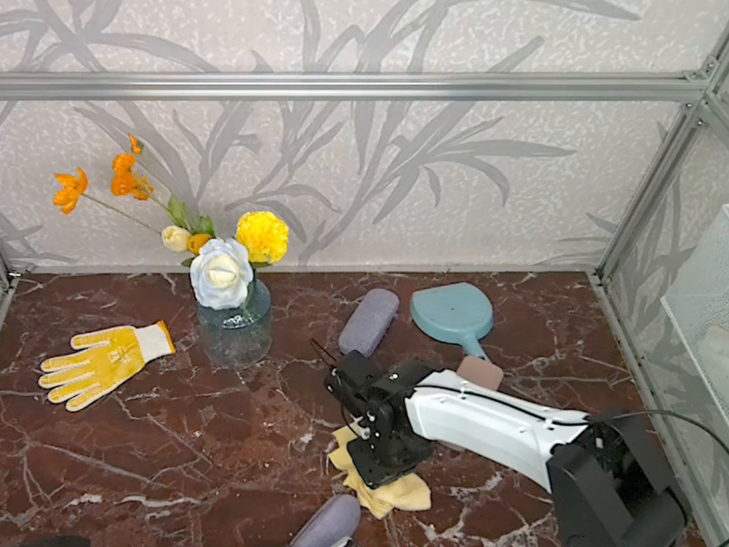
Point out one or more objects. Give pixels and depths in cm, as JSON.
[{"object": "yellow work glove", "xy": [100, 360], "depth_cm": 109.5}, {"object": "glass vase with flowers", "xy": [231, 295], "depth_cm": 78.0}]
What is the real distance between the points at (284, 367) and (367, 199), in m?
0.346
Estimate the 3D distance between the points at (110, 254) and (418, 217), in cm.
59.9
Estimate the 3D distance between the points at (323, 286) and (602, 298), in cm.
53.9
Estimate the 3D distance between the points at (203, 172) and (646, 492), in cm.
83.4
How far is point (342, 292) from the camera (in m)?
1.205
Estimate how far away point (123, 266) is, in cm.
127.3
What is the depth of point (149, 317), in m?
1.160
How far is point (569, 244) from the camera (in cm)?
123.6
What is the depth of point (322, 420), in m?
1.024
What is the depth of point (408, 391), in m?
0.666
